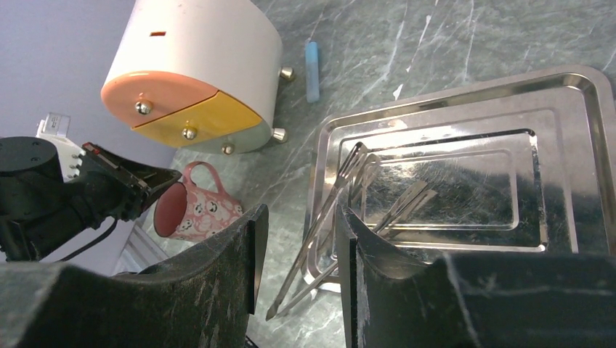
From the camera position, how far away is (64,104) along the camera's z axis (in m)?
0.59

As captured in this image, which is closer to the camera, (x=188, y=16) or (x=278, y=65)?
(x=188, y=16)

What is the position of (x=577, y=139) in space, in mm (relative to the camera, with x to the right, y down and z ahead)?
(264, -33, 312)

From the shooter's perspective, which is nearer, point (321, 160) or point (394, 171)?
point (394, 171)

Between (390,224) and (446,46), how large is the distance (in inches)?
10.04

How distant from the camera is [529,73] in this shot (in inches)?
13.72

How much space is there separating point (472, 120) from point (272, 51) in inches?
12.33

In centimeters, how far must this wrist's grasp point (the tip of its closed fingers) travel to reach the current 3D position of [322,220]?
30.5

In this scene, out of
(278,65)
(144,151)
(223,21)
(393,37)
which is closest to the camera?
(223,21)

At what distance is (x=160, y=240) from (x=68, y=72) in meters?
0.37

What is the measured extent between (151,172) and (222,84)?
0.555ft

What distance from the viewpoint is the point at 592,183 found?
295 millimetres

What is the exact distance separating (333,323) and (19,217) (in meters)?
0.36

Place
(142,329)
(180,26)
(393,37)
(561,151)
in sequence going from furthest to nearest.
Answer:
(393,37) → (180,26) → (561,151) → (142,329)

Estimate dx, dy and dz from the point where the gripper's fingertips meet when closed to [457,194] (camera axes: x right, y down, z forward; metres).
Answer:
(0.171, 0.007, 0.213)

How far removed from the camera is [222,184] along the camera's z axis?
0.61m

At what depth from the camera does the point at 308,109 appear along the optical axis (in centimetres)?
54.2

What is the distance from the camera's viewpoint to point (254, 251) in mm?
112

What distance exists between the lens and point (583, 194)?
297 millimetres

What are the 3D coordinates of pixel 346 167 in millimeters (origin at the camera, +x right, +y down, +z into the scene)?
(44, -6, 429)

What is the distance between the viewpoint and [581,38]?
0.34 m

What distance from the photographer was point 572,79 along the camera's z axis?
32.8 centimetres

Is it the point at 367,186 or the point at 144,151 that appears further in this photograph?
the point at 144,151

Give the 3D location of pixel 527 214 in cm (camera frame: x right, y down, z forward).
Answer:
(21.7, 4.3, 31.8)

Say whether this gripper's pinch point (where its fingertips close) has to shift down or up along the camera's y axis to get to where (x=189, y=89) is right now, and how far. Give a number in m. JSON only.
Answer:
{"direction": "up", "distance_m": 0.122}

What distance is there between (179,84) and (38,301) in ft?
1.29

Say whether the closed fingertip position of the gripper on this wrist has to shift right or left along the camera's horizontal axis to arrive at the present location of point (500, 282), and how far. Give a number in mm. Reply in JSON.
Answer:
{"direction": "right", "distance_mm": 25}
